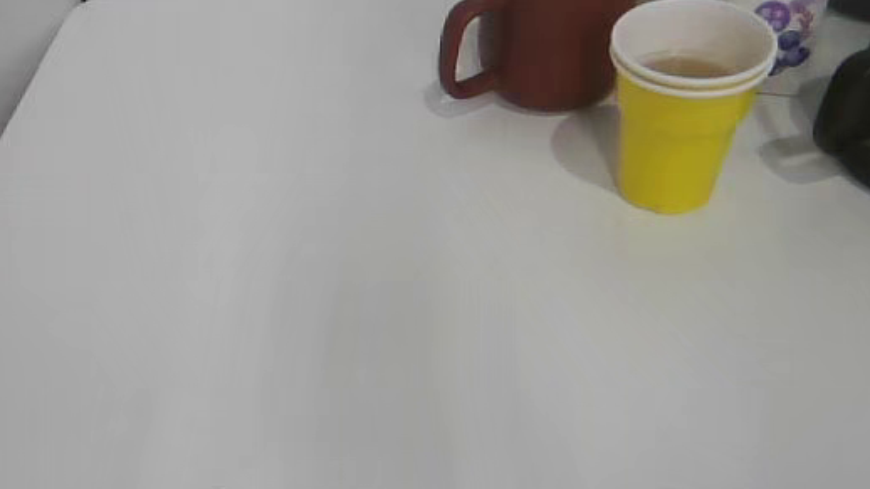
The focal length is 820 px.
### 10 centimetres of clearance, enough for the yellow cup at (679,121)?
yes

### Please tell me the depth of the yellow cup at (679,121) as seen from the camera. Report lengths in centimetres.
about 37.1 centimetres

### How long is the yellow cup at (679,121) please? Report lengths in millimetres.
about 97 millimetres

